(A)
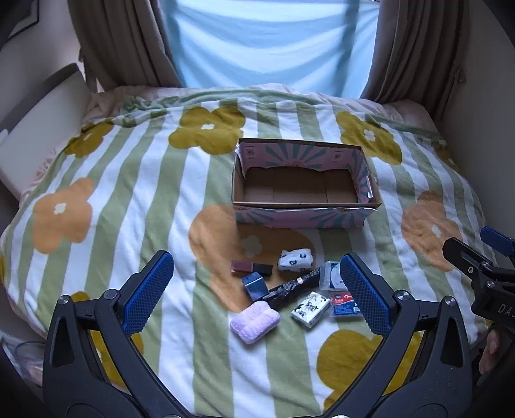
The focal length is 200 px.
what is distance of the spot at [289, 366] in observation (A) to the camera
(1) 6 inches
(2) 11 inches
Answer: (2) 11 inches
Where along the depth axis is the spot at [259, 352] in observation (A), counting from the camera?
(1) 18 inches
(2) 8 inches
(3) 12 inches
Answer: (3) 12 inches
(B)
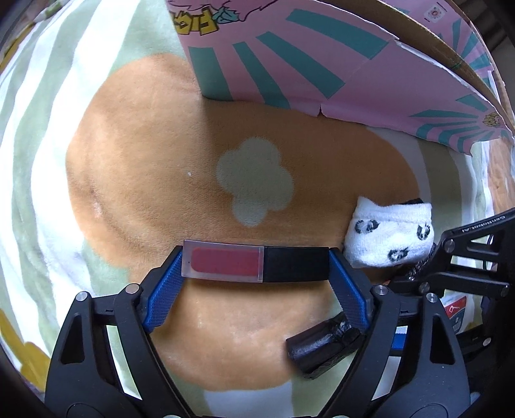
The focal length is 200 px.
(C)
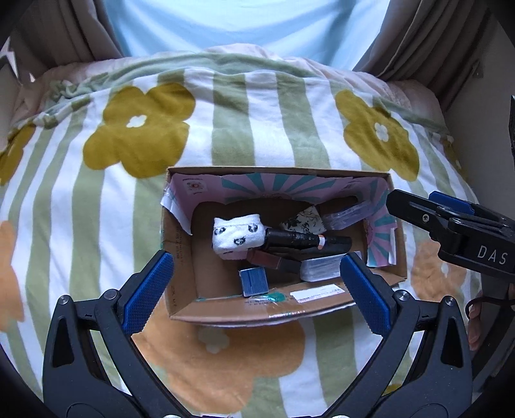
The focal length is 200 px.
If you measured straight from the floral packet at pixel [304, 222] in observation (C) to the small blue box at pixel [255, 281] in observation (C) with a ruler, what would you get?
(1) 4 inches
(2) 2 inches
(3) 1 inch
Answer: (1) 4 inches
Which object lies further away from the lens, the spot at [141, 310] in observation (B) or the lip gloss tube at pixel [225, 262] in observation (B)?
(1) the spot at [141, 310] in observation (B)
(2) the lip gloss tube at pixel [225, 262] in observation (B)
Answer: (2) the lip gloss tube at pixel [225, 262] in observation (B)
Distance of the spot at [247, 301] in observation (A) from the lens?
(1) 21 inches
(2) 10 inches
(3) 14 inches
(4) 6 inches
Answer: (3) 14 inches
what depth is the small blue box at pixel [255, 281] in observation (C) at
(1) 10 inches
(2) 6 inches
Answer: (1) 10 inches
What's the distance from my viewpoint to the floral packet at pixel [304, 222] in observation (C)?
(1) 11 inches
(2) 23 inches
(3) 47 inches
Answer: (1) 11 inches
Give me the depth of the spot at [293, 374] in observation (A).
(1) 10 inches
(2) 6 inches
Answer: (1) 10 inches
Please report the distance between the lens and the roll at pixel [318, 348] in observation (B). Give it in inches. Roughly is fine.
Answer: 4 inches
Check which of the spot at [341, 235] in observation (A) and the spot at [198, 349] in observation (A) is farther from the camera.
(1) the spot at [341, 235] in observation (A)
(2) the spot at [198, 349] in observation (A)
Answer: (1) the spot at [341, 235] in observation (A)
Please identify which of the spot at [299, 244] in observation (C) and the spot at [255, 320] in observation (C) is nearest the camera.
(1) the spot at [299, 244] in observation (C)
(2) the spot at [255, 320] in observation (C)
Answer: (2) the spot at [255, 320] in observation (C)
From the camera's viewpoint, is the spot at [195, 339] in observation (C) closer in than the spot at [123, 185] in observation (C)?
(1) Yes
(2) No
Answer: (1) Yes
